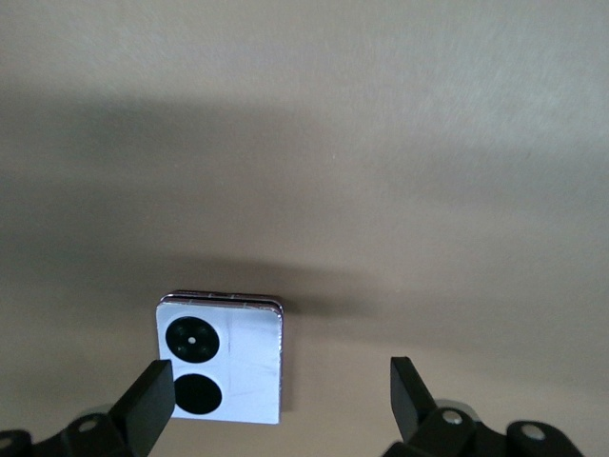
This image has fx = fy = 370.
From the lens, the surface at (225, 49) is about 0.179 m away.
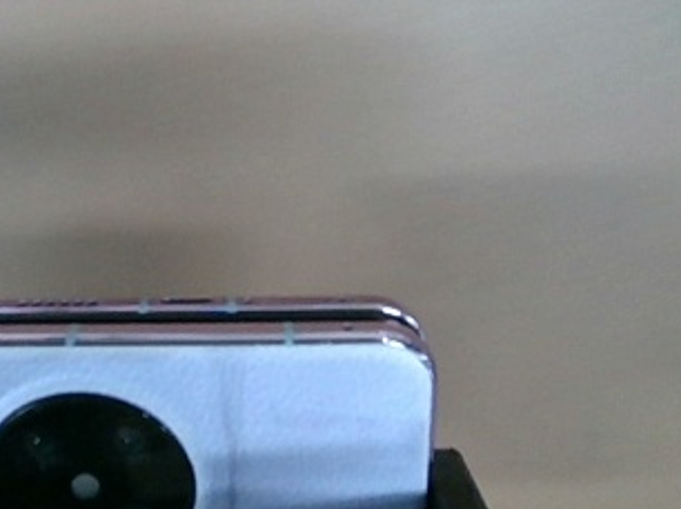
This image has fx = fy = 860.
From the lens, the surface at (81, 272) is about 0.234 m away.
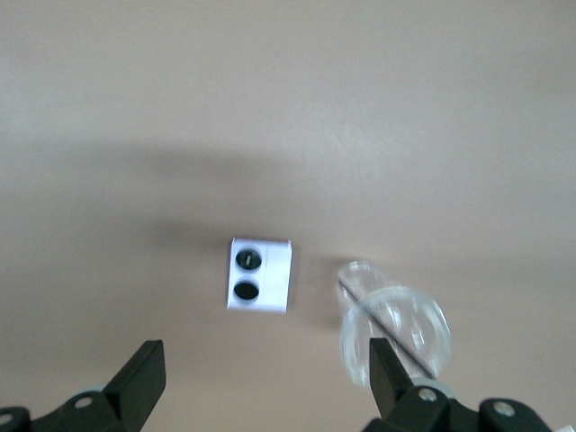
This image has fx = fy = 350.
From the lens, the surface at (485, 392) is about 0.473 m away.
